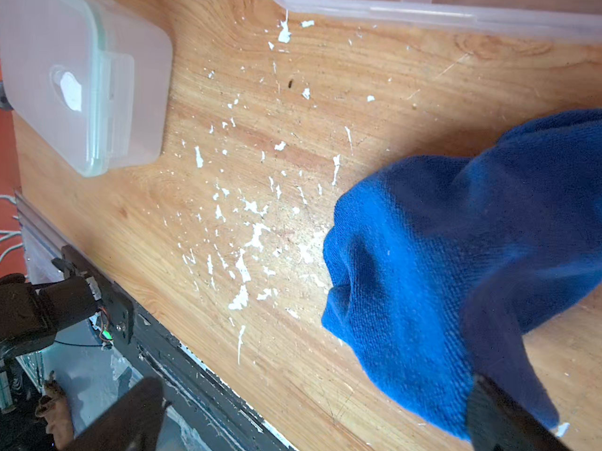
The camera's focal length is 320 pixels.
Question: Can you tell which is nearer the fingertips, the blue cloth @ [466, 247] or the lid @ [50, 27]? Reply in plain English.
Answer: Nearer: the blue cloth

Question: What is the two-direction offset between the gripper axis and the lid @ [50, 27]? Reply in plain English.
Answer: Go 22.4 cm to the left and 10.0 cm up.

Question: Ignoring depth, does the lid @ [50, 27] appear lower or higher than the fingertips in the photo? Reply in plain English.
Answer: In the photo, the lid @ [50, 27] appears higher than the fingertips.

